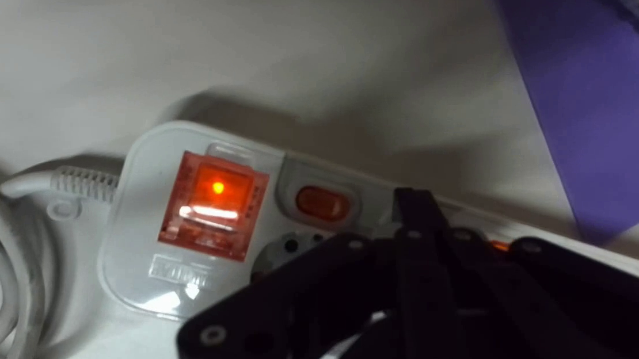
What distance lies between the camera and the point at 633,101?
22.3 cm

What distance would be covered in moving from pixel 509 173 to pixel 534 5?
88 millimetres

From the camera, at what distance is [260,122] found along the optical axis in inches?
7.87

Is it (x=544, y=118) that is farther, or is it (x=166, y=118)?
(x=544, y=118)

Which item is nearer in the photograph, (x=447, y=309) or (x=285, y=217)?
(x=447, y=309)

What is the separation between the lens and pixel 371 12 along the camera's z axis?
7.95 inches

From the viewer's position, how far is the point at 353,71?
203 mm

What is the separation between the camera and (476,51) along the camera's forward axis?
0.211 meters

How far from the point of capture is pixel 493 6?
0.210 meters

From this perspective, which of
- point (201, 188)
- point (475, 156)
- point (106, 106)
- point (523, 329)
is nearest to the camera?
point (523, 329)

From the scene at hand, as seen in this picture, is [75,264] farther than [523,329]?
Yes

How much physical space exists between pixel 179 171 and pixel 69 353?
0.106m

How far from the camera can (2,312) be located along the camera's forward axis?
0.597 feet

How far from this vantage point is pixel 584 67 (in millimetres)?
217

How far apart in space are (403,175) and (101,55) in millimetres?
150

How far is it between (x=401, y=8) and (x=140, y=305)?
17.5cm

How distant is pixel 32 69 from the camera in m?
0.186

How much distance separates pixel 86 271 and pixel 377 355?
0.160 meters

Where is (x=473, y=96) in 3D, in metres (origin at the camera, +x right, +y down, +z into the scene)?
(0.079, -0.043, 0.212)

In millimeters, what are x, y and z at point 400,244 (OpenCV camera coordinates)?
(24, 19, 122)

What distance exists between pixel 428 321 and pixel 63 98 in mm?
181

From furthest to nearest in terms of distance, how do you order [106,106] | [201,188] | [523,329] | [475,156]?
[475,156], [106,106], [201,188], [523,329]

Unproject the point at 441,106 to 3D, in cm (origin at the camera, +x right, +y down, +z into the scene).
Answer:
(6.2, -3.7, 21.1)
